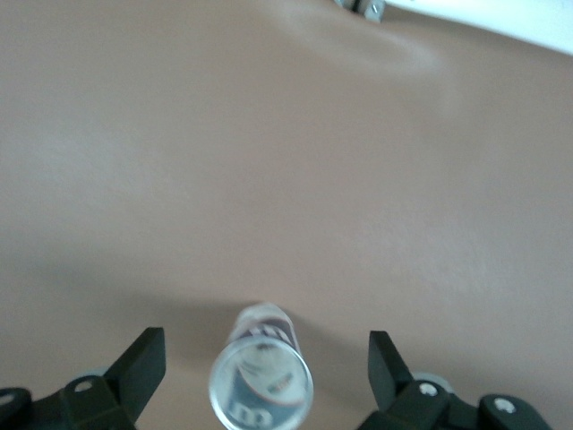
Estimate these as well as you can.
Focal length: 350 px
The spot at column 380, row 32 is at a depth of 510 mm.
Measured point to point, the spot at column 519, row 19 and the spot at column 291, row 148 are 391 mm apart.
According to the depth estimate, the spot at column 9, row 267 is 453 mm from the camera.
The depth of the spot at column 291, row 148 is 488 mm.
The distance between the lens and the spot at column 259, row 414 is 265 mm.
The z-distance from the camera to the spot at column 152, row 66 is 488 mm.
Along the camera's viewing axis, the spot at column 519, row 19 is 509 mm out.
